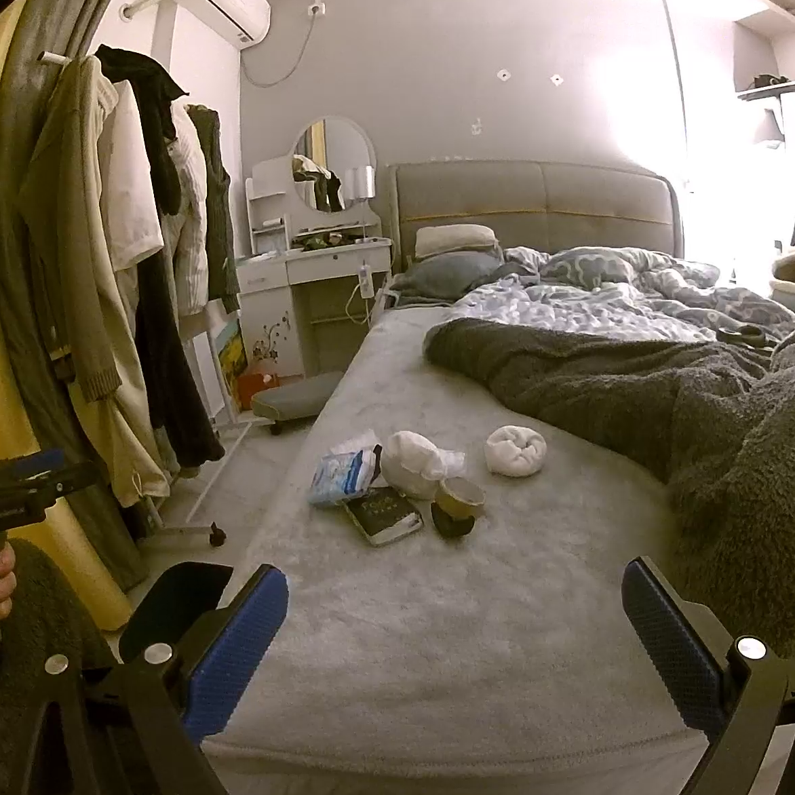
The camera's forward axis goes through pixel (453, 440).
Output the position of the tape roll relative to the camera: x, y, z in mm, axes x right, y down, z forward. (4, 56, 371)
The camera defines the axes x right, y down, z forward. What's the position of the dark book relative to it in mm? (-65, 67, 374)
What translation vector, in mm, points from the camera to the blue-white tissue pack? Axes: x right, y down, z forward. (-111, 32, 401)
